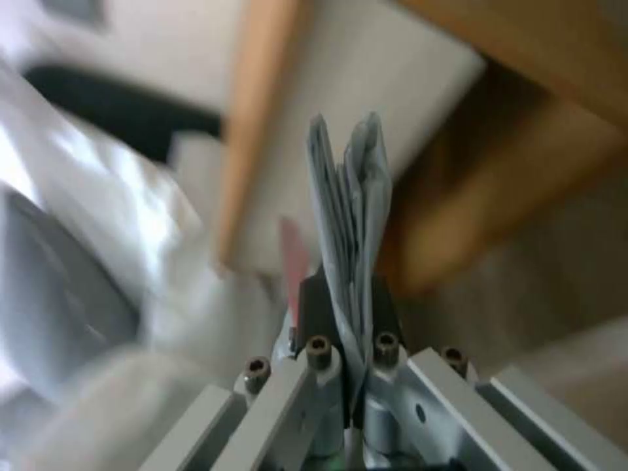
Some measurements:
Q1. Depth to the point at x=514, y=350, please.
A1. around 18.1 inches

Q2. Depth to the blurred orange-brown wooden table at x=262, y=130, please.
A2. around 11.9 inches

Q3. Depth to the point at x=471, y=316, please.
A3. around 20.7 inches

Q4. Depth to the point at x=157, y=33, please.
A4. around 22.9 inches

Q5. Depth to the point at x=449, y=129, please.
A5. around 20.9 inches

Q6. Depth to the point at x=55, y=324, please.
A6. around 20.1 inches

